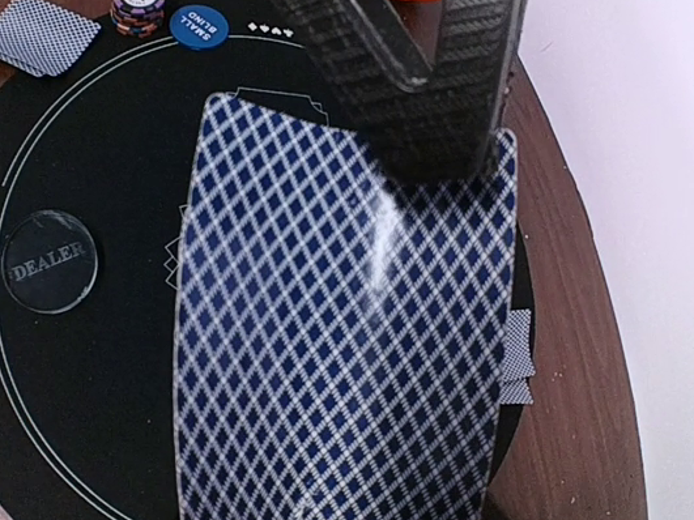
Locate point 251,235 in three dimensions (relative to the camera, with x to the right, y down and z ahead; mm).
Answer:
(-14, -4, 66)

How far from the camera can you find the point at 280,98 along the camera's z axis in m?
0.325

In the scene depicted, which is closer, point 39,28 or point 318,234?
point 318,234

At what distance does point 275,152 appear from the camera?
66 millimetres

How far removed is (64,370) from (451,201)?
0.239 meters

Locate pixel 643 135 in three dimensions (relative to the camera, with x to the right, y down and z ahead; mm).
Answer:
(341, -139, 416)

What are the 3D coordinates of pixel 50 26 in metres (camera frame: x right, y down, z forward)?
(-0.220, -0.172, 0.245)

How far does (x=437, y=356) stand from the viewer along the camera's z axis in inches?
2.78

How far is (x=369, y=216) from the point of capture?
0.225 ft

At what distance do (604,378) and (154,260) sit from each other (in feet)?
1.536

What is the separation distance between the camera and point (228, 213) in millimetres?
65

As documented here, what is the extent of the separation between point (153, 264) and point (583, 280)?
43.5cm

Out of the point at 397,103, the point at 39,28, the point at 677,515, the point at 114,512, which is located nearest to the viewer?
the point at 397,103

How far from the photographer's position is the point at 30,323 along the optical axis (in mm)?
209

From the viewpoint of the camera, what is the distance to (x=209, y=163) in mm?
64

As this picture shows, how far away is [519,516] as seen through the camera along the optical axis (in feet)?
1.102

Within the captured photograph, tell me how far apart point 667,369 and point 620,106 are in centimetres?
31.5

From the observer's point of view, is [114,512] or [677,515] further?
[677,515]

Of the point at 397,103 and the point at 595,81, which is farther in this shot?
the point at 595,81

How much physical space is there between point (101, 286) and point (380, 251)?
0.224 m

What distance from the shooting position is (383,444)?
0.225 ft

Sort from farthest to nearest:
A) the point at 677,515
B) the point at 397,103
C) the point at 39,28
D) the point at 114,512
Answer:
the point at 677,515, the point at 39,28, the point at 114,512, the point at 397,103

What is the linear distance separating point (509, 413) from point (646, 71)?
401 millimetres
